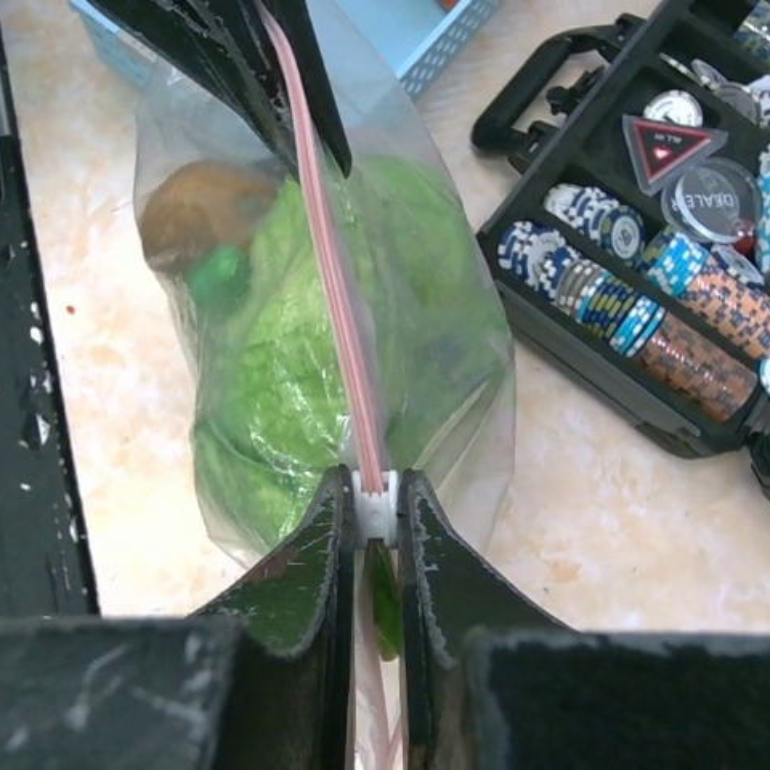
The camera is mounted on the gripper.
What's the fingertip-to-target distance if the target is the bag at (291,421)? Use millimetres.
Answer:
Around 25 mm to the bag at (291,421).
